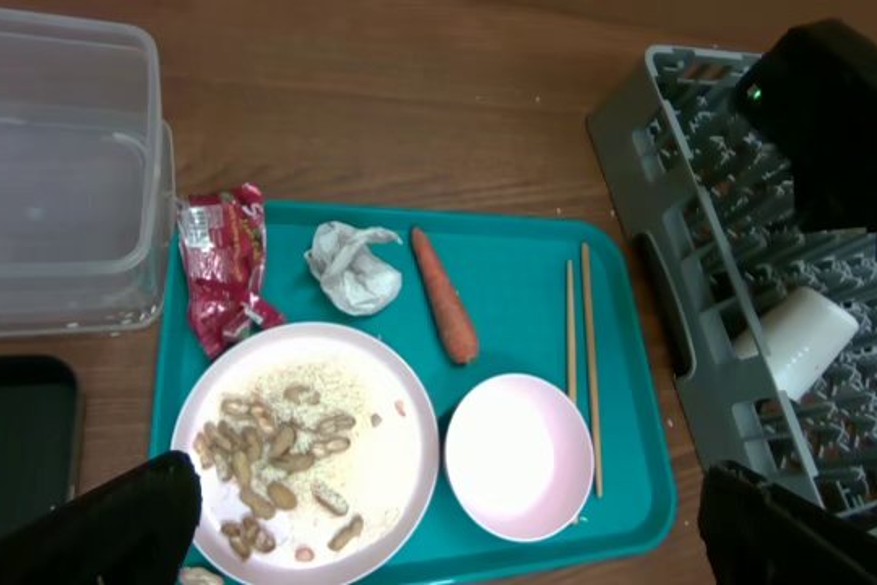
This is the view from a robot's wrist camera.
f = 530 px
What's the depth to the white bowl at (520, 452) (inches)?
Somewhere near 17.0 inches.
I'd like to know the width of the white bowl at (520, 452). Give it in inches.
Somewhere near 4.5 inches.
